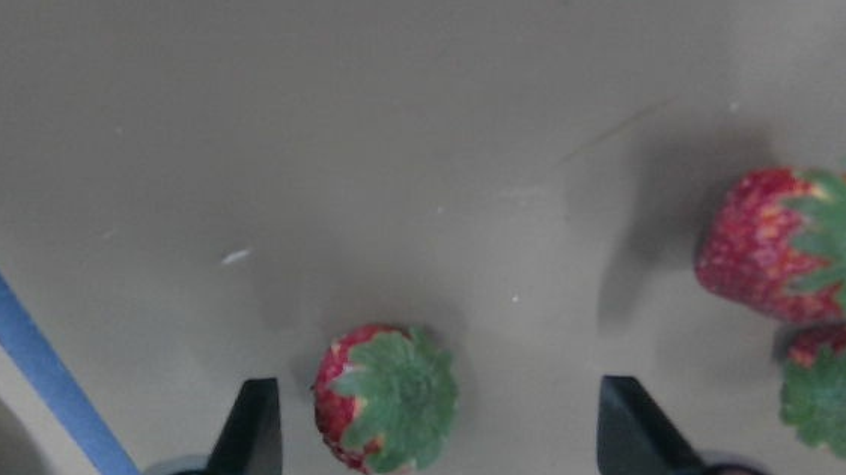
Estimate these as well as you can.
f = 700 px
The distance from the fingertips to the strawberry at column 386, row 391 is 1 inch.
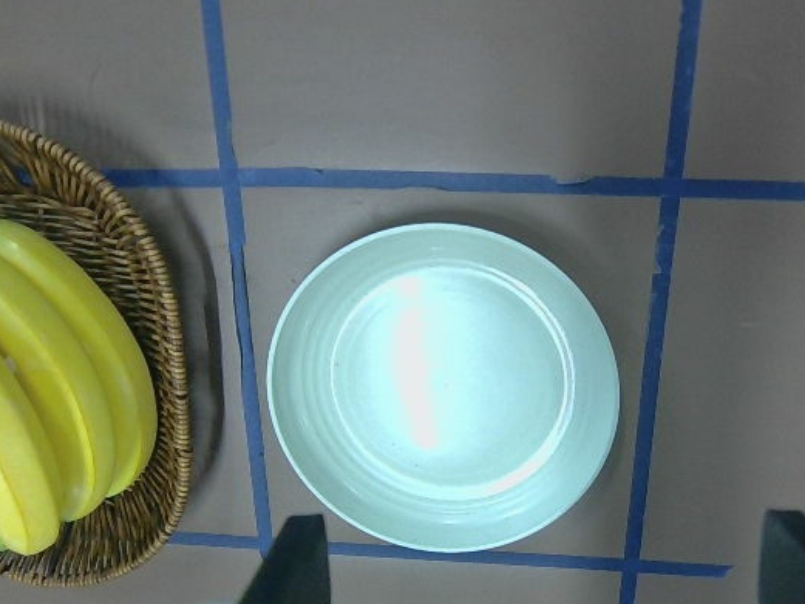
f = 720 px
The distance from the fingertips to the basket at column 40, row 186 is 15 inches.
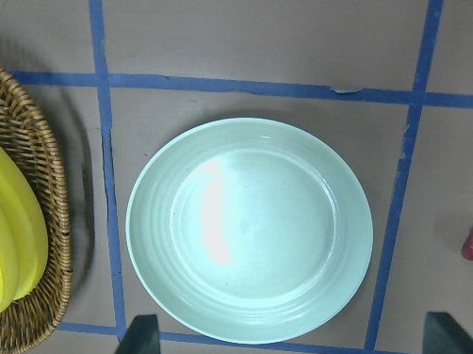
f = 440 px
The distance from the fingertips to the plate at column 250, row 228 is 8 inches.
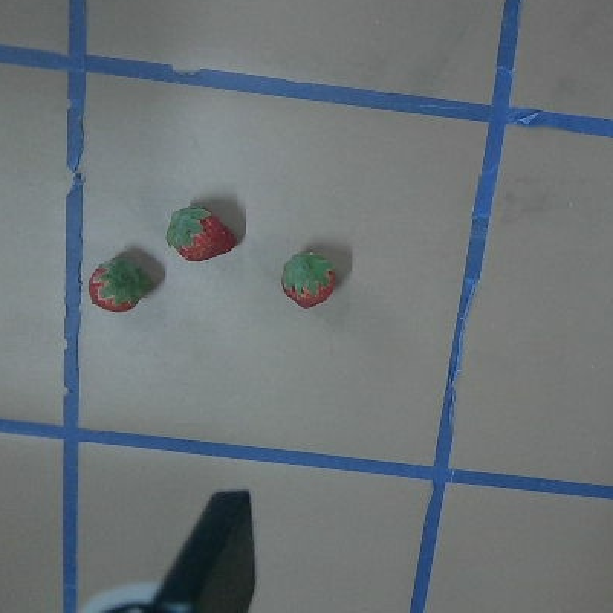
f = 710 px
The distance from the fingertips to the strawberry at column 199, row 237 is 11 inches.
